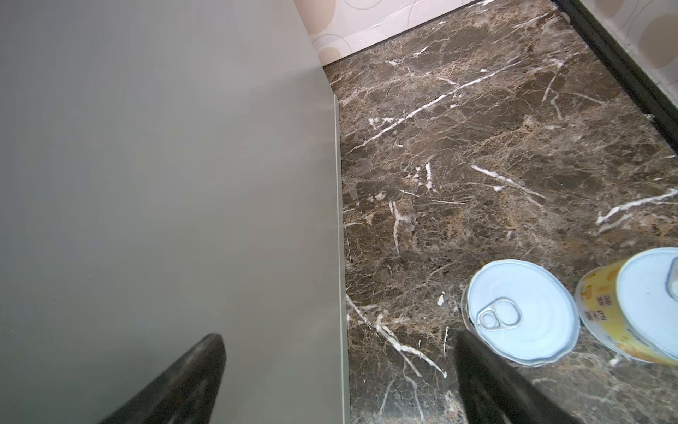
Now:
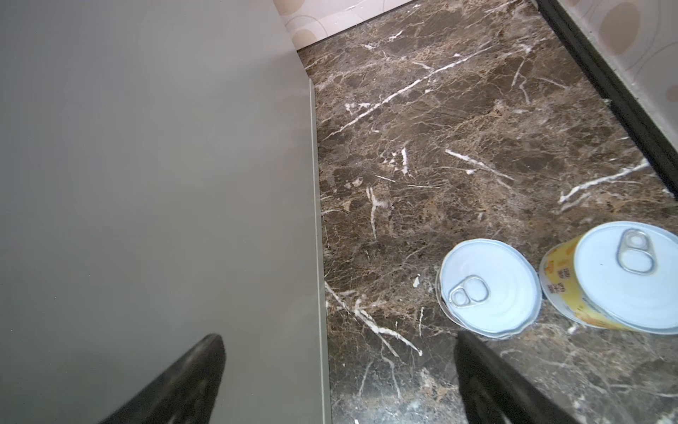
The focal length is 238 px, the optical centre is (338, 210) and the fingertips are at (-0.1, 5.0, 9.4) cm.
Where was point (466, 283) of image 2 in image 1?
[495, 305]
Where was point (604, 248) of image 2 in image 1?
[651, 276]
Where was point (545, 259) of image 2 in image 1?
[582, 283]
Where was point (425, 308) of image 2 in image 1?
[450, 328]
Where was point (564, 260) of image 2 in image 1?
[604, 286]
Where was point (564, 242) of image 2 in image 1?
[603, 266]
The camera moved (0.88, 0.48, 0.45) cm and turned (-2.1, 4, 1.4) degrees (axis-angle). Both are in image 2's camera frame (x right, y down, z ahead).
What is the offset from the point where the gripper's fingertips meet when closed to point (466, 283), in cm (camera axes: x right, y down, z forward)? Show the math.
Match in image 1: (495, 305)
Lens distortion: small
Without the rotation = (495, 305) rotated by (2.1, -4, -1.4) degrees = (472, 288)
Parallax in x = 472 - 466 = 6 px, too small to triangulate
Depth: about 20.6 cm
Right of the camera: about 11.1 cm
Down from the camera: about 6.0 cm
From the fingertips = (right, down, depth) - fingertips = (11.1, 6.0, 20.6) - (-0.1, 5.0, 9.4) = (11.2, 1.0, 11.2) cm
Between the fingers? no
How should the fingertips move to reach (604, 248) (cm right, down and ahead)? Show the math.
Match in image 1: (651, 276)
Lens distortion: small
Without the rotation = (651, 276) rotated by (2.1, -4, -1.4) degrees = (608, 255)
Parallax in y = 255 - 248 = 7 px, too small to triangulate
Depth: about 18.7 cm
Right of the camera: about 21.0 cm
Down from the camera: about 2.8 cm
From the fingertips = (right, down, depth) - fingertips = (21.0, 2.8, 18.7) - (-0.1, 5.0, 9.4) = (21.1, -2.2, 9.3) cm
Between the fingers? no
